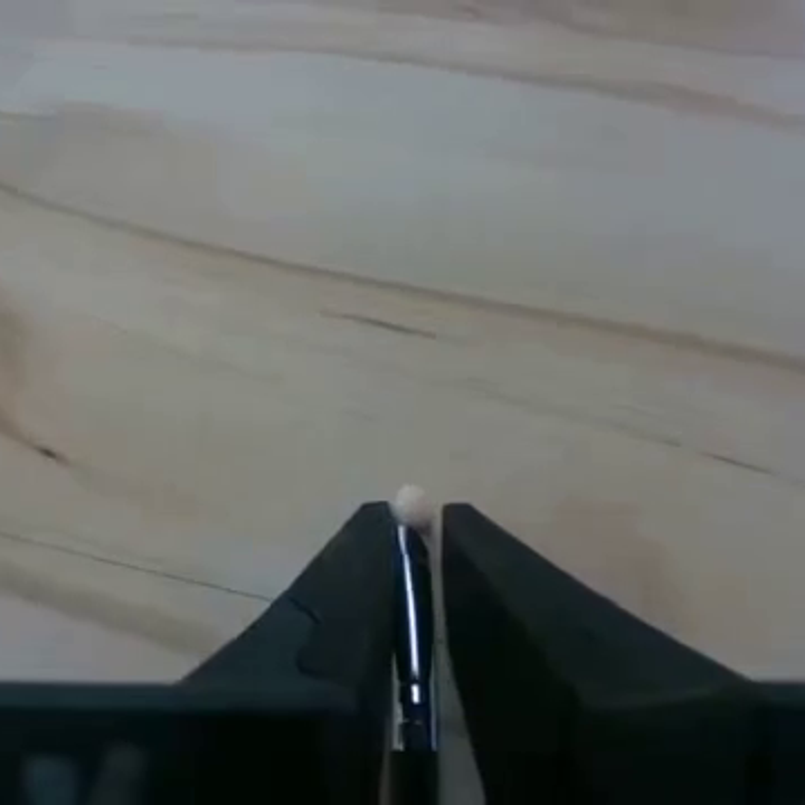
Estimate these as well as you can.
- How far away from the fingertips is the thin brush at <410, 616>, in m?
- 0.014 m
